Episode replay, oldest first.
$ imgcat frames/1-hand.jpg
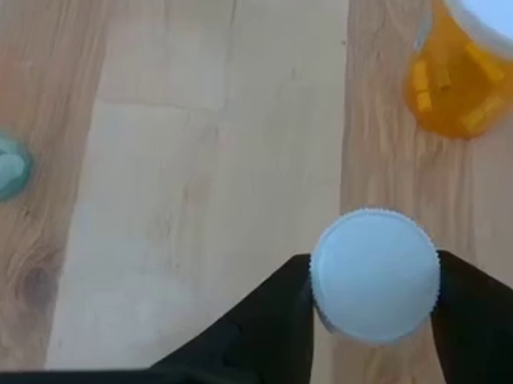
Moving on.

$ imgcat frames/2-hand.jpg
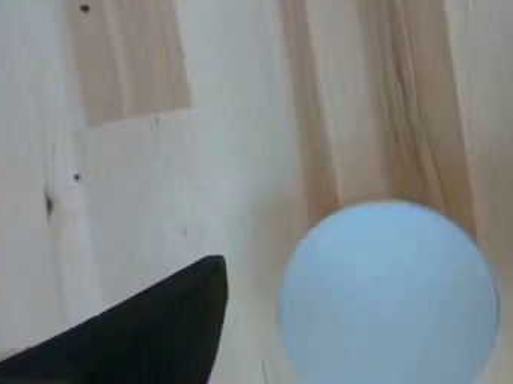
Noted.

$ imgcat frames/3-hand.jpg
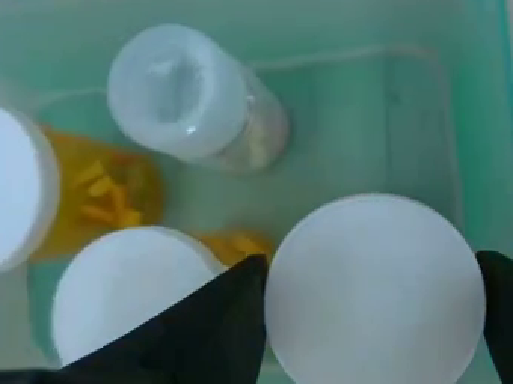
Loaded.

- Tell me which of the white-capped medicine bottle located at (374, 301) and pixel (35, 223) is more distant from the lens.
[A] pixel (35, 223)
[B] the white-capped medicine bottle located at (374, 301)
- [A]
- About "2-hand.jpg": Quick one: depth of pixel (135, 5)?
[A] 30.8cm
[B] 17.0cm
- [B]
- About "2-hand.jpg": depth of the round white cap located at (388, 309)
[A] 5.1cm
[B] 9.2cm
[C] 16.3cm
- [B]
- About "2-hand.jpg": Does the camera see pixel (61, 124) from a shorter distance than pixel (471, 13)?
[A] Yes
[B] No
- [B]
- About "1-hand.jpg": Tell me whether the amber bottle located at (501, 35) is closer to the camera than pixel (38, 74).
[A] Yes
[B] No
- [A]
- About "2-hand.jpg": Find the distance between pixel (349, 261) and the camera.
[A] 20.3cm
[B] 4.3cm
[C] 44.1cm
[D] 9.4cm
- [D]
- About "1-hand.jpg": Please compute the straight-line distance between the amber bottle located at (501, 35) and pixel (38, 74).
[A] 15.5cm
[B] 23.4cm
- [A]
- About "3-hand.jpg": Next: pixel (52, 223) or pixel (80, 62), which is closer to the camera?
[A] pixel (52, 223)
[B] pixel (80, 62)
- [A]
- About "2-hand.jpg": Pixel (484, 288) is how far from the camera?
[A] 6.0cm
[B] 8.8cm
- [B]
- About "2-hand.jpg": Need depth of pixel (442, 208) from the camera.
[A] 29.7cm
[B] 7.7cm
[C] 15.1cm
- [C]
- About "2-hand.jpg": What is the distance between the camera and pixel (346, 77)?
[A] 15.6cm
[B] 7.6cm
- [A]
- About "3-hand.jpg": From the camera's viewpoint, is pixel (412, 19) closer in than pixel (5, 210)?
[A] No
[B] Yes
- [A]
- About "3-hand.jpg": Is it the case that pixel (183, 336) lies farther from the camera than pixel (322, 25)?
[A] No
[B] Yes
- [A]
